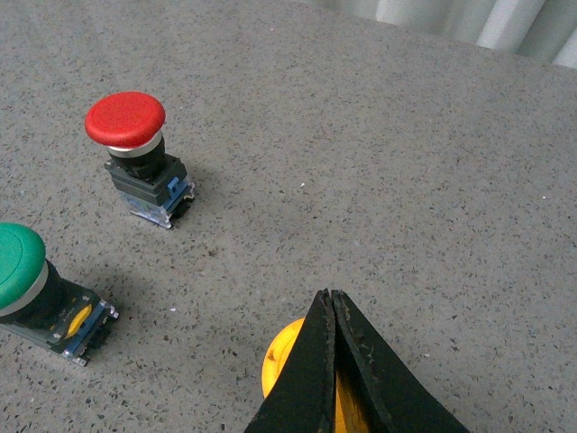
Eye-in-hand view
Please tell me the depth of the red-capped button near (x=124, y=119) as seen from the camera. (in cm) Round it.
18
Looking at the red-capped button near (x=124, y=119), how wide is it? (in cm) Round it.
4
